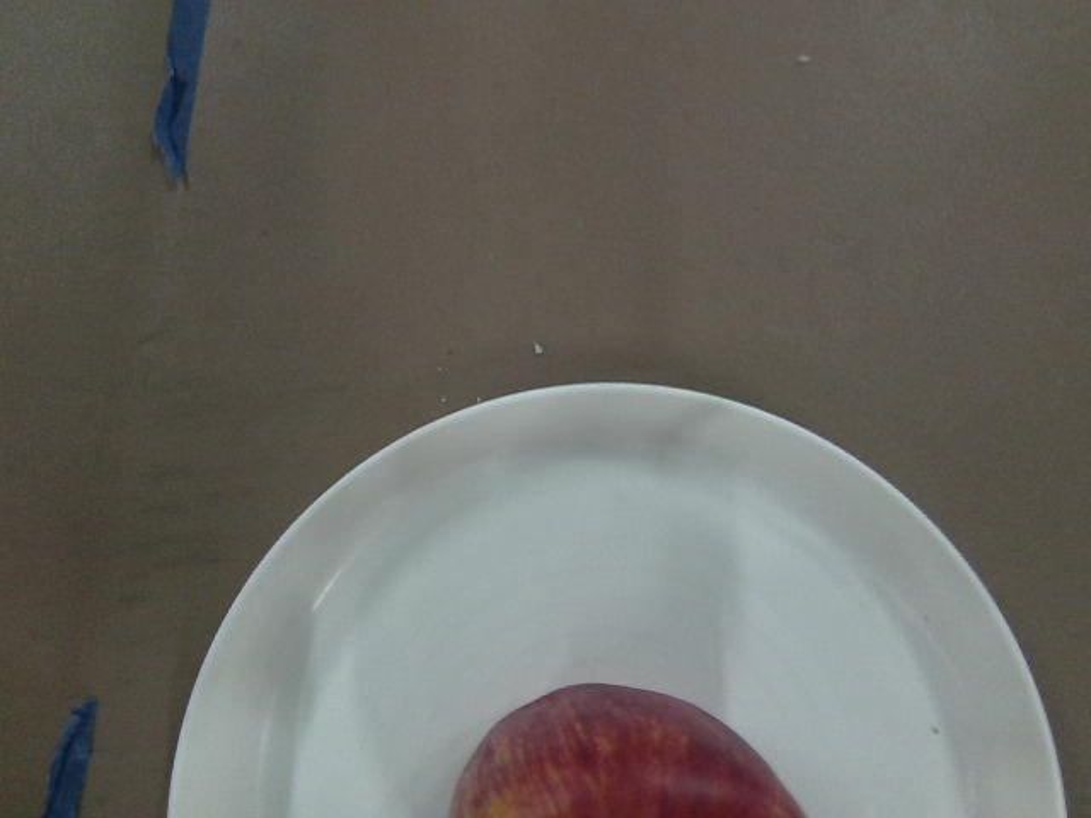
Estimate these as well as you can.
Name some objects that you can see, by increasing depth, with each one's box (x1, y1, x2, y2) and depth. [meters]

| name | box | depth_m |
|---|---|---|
| red apple | [448, 683, 803, 818] | 0.127 |
| white plate | [169, 385, 1065, 818] | 0.181 |
| blue tape strip | [43, 699, 97, 818] | 0.184 |
| blue tape strip | [153, 0, 210, 181] | 0.202 |

